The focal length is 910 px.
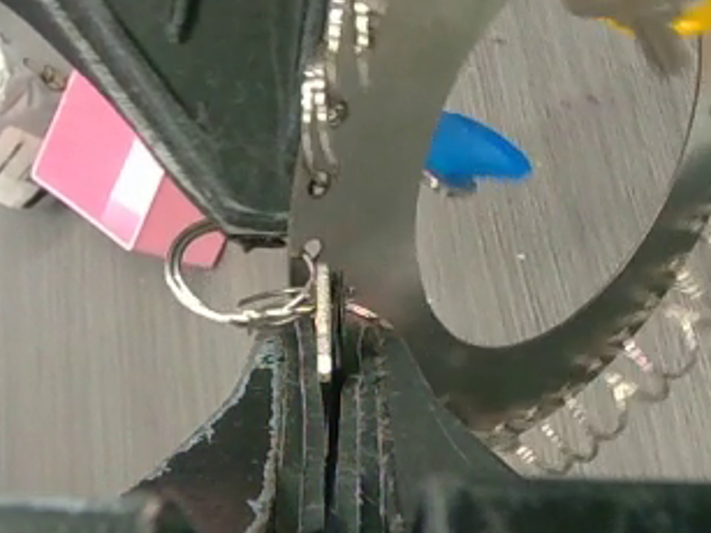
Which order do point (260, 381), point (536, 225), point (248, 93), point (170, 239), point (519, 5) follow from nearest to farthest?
point (260, 381) < point (248, 93) < point (536, 225) < point (519, 5) < point (170, 239)

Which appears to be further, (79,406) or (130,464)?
(79,406)

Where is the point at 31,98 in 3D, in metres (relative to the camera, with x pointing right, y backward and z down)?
(-0.241, -0.671, -0.125)

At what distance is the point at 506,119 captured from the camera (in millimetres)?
492

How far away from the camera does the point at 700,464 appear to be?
0.396 metres

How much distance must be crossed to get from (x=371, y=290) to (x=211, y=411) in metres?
0.474

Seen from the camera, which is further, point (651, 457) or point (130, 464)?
point (130, 464)

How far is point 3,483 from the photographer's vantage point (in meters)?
0.741

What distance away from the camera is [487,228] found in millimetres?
488

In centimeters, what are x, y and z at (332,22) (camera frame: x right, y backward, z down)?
(-0.4, -13.8, -3.7)

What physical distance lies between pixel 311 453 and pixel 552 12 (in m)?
0.434

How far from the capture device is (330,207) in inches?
5.48

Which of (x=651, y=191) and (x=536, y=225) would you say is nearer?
(x=651, y=191)

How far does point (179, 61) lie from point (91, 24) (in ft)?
0.052

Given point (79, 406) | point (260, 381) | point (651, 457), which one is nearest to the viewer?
point (260, 381)

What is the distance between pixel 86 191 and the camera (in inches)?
25.34

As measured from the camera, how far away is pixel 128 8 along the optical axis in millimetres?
143

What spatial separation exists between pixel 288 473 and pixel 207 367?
0.534 meters

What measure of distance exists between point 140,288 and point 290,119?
55.1cm

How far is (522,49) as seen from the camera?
49.4cm

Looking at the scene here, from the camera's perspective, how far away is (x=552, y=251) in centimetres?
46.1

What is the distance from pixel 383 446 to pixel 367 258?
55mm

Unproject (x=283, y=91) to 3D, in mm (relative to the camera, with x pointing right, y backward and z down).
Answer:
(-12, -145, -28)
